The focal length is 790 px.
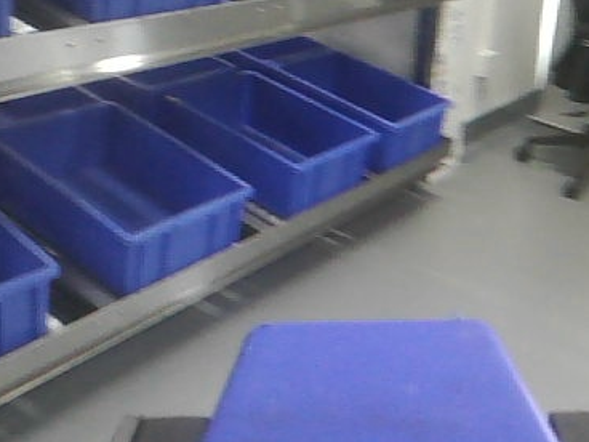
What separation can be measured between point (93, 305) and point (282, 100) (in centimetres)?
90.8

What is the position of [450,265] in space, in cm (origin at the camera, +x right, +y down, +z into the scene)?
(44.4, 12.5, 220.7)

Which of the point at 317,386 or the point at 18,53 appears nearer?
the point at 317,386

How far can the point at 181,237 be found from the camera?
1633mm

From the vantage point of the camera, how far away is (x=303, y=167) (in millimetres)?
1874

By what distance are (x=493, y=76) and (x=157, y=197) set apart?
1.700 meters

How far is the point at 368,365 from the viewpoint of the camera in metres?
0.106

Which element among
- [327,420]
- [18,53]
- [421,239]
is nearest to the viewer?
[327,420]

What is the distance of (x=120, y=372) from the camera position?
1.718 m

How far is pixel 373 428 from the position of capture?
9.0cm

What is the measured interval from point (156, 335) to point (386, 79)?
108.8 cm

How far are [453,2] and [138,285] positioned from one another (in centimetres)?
147.6

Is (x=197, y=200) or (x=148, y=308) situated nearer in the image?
(x=148, y=308)

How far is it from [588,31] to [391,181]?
92.5 cm

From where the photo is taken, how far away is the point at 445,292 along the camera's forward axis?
81.53 inches

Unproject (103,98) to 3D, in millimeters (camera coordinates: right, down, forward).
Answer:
(-457, -296, 1996)

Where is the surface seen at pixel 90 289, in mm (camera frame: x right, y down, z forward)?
(-391, 133, 1585)

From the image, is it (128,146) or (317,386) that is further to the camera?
(128,146)

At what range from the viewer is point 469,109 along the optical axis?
3001 mm

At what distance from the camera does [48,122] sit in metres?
1.827

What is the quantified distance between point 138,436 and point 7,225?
56.40 inches

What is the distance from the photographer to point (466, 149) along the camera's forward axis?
3.061 m

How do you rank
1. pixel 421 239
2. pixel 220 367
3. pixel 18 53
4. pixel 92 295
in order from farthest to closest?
1. pixel 421 239
2. pixel 220 367
3. pixel 92 295
4. pixel 18 53
